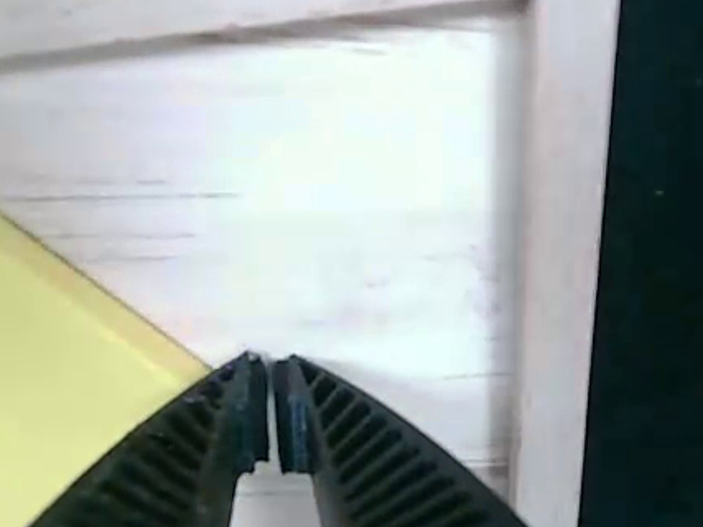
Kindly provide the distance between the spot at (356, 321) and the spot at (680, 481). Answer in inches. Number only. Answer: 2.6
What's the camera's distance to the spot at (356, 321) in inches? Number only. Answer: 4.7
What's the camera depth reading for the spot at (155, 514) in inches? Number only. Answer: 3.7
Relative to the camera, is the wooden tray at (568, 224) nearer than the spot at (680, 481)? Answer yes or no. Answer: yes
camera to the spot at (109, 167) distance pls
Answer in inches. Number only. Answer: 4.2
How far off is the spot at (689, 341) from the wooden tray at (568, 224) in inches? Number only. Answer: 1.2
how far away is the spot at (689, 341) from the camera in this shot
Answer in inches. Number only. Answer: 4.8
